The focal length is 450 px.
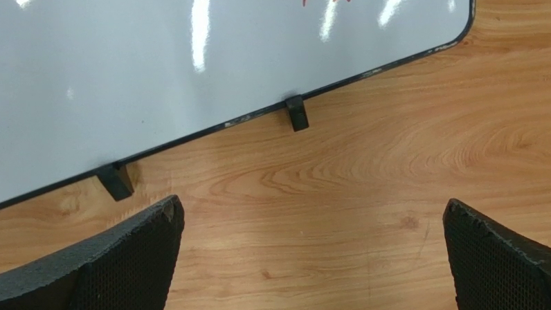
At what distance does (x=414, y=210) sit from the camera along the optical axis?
0.390 meters

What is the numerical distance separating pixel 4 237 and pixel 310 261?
24.8 centimetres

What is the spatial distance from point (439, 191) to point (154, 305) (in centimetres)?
32.1

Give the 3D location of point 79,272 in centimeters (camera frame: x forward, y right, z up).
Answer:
(8.8, -3.6, -2.2)

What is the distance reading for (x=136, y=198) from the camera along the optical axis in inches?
14.96

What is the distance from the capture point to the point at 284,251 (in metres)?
0.387

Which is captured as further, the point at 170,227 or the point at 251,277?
the point at 251,277

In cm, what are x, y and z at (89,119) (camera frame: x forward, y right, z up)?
(31.5, -12.5, 2.4)

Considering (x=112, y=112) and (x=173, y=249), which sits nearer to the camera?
(x=173, y=249)

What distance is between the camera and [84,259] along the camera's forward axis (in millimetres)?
93

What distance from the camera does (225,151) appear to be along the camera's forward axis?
381 millimetres

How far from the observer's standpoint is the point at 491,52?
38.8 centimetres

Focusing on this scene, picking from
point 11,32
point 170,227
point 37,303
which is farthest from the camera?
point 11,32

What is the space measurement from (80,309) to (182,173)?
296mm

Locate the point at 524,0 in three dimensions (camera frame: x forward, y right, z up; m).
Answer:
(0.387, 0.227, 0.141)

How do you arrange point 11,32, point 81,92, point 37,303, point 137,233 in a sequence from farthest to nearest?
point 81,92 → point 11,32 → point 137,233 → point 37,303

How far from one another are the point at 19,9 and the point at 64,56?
3.4 cm

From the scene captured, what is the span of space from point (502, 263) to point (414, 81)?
0.311m

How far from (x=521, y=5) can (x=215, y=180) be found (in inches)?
12.42

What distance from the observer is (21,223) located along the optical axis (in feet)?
1.237

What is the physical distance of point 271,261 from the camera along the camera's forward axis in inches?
15.23

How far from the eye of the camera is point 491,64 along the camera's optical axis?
1.273 ft

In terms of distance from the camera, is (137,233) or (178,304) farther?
(178,304)
